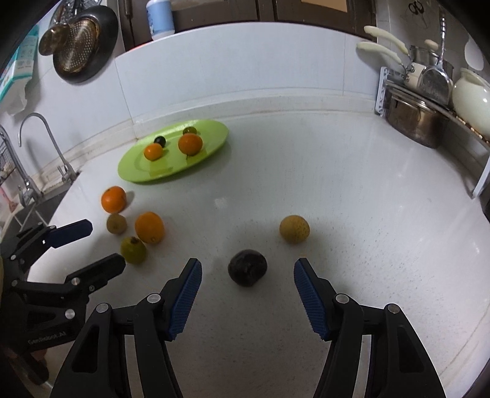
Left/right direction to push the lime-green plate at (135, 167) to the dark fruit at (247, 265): right.
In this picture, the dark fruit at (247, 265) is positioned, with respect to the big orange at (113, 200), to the right.
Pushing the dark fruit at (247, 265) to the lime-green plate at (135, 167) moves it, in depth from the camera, farther
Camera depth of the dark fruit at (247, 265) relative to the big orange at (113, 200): closer.
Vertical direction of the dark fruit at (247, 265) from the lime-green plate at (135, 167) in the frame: down
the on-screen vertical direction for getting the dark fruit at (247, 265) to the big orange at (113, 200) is up
